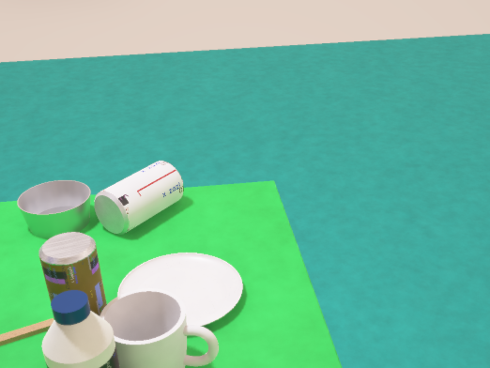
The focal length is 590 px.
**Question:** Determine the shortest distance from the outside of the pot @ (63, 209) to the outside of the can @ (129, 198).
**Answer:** 1.1 centimetres

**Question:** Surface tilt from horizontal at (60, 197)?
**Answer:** 79°

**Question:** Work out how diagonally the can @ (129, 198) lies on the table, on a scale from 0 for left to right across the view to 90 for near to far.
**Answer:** 54°

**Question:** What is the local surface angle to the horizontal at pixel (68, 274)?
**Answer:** 90°

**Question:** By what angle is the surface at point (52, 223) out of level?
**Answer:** 79°

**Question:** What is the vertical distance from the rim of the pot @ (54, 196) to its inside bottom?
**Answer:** 4.0 centimetres

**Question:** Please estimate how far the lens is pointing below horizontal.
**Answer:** 28°

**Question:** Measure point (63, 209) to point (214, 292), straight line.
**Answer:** 31.2 centimetres

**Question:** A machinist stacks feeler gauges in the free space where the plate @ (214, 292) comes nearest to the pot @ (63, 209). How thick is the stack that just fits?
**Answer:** 14.0 centimetres

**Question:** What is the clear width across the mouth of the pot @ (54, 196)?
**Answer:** 9.8 centimetres

